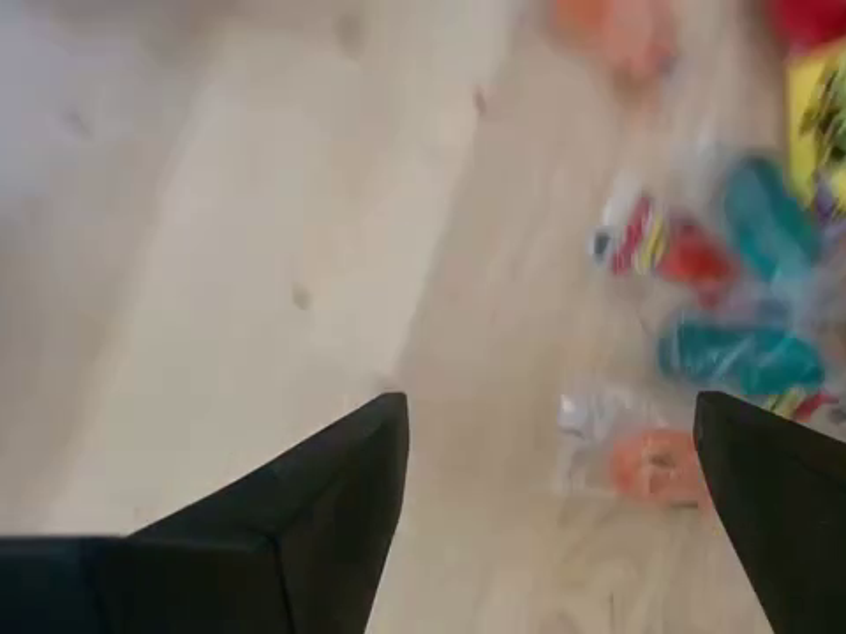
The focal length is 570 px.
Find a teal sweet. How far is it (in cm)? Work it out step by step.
Position in the image: (753, 360)
Edges: (657, 351), (824, 368)
Span in pixels = √((824 - 657)² + (368 - 351)²) = 168 px
Actual span ≈ 4.6 cm
Depth = focal length · actual span / span in pixels = 570 · 4.6 / 168 = 15.6 cm
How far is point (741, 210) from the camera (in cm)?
16.7
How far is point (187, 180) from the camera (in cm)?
18.6
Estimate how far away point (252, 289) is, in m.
0.181
